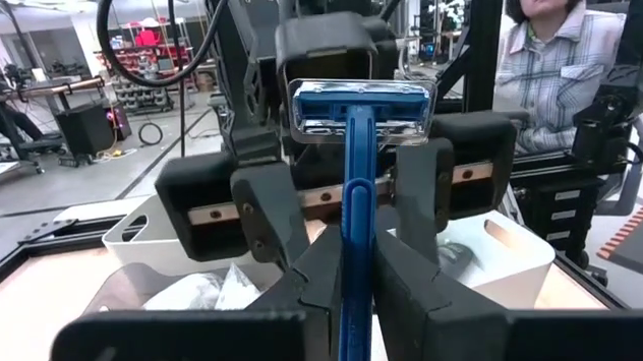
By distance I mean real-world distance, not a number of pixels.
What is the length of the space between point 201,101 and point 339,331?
17.995 ft

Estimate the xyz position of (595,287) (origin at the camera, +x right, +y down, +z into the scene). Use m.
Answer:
(0.290, 0.113, 0.341)

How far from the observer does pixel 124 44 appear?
4.42m

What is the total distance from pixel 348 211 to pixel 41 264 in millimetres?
587

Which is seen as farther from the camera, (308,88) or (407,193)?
(407,193)

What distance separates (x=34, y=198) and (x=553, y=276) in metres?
3.70

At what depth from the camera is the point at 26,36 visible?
3.88m

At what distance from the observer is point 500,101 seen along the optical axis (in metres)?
0.79

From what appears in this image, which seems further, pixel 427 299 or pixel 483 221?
pixel 483 221

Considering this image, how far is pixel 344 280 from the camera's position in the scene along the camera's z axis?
92 millimetres

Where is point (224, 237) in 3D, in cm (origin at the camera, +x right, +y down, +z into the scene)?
(-5.5, 3.2, 18.6)

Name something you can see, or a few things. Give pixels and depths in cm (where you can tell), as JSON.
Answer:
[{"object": "person", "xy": [567, 68]}, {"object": "blue razor", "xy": [355, 172], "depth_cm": 9.5}]

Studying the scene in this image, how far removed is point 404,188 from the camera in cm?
14.8

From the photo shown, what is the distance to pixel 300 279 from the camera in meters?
0.07

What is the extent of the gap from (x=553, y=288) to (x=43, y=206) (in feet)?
11.24

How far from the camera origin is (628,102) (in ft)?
1.69

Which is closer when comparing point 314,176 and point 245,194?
point 245,194

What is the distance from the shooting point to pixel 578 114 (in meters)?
0.56
